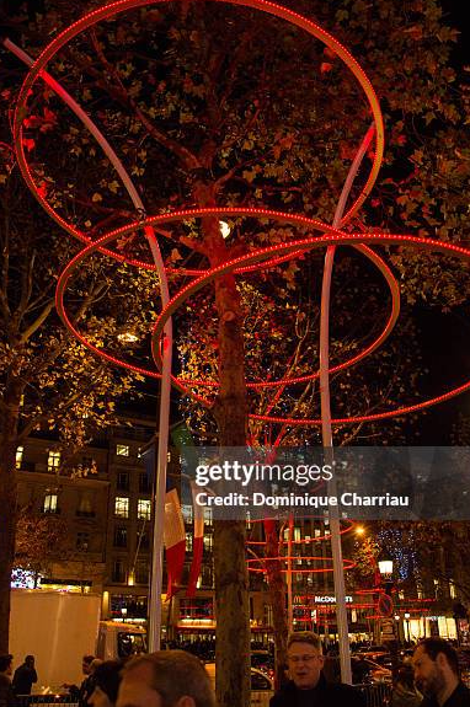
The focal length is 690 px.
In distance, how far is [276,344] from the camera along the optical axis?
23119 mm

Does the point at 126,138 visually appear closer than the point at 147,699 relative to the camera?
No

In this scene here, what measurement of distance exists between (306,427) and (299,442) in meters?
0.60

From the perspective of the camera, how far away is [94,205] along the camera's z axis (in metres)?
11.4

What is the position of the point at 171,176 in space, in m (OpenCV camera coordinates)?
(-1.38, -3.87, 15.20)

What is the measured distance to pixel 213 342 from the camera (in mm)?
19506

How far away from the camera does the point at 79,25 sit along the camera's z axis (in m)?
7.01

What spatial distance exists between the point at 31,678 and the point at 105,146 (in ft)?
43.3

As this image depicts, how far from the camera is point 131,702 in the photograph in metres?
2.54

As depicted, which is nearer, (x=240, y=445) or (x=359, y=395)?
(x=240, y=445)

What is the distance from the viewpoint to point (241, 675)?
830 cm

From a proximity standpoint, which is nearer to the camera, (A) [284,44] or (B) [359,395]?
(A) [284,44]

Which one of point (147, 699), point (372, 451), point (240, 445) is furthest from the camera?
point (372, 451)

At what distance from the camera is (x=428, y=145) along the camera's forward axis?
12479 mm

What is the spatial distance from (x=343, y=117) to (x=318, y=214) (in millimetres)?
1895

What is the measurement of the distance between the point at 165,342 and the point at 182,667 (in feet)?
22.7

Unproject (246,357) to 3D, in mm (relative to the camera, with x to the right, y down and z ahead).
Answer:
(390, 124, 23138)

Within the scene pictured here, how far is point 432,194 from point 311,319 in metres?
10.4

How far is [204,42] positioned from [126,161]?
4134 millimetres

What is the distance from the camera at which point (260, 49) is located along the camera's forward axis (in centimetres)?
1140

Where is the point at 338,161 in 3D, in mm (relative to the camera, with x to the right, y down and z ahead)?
(1786, -3297, 11940)

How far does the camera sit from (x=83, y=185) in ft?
51.6

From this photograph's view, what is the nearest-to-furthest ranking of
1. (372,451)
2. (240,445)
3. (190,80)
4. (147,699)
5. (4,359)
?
(147,699), (240,445), (190,80), (4,359), (372,451)
